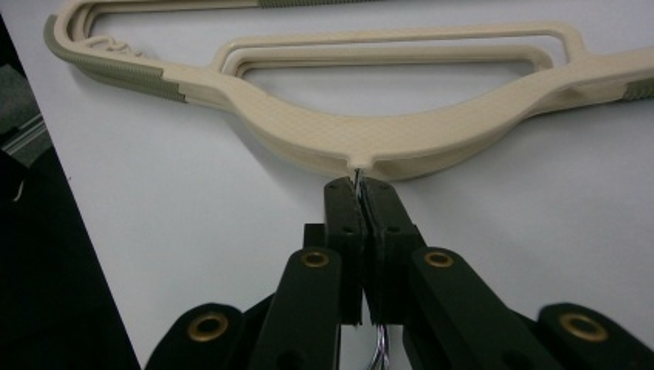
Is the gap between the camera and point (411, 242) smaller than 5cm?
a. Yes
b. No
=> b. No
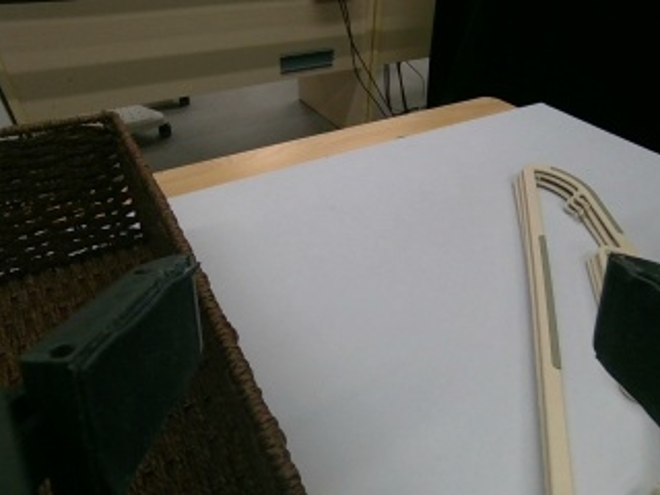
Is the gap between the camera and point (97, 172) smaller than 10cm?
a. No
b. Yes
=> a. No
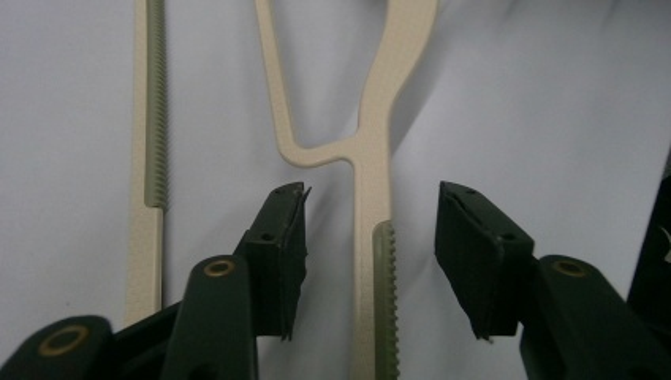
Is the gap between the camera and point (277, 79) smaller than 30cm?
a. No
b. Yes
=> b. Yes
